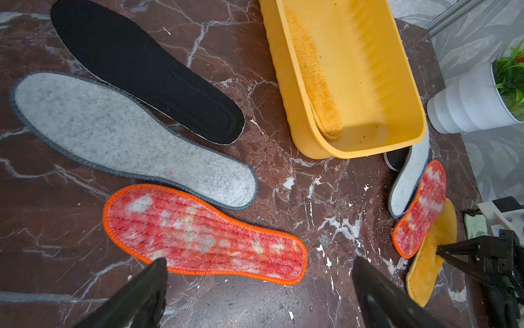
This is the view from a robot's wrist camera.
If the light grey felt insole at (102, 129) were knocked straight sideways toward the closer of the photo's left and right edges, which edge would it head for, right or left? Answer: left
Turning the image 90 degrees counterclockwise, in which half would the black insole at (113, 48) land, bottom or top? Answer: bottom
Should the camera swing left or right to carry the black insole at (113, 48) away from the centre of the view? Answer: right
